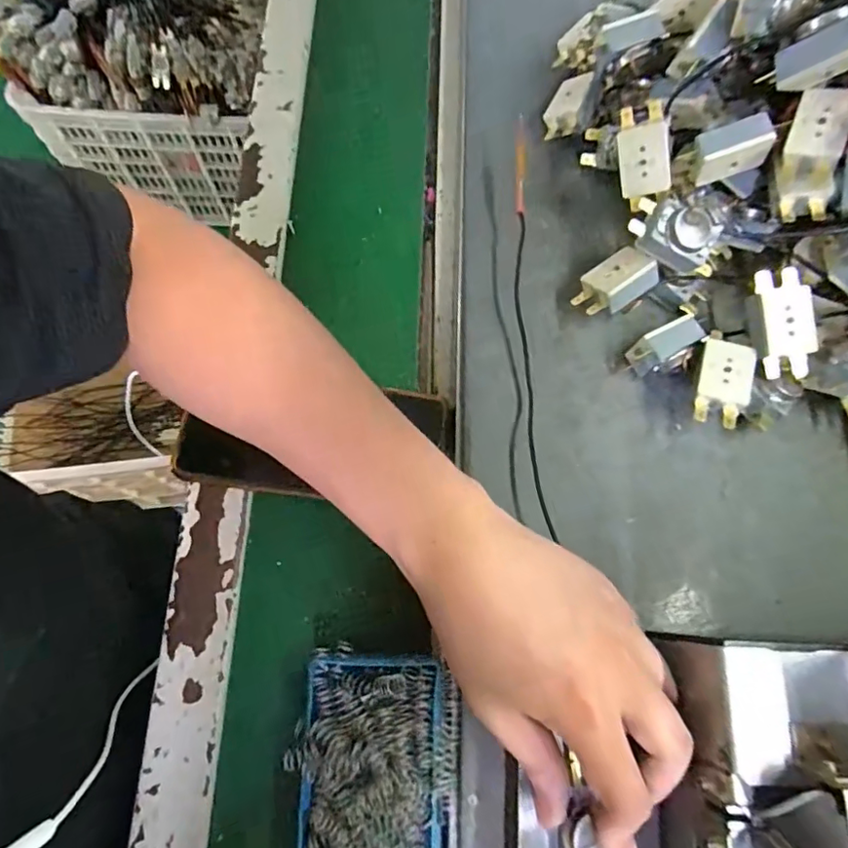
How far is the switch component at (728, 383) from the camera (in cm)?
31.3
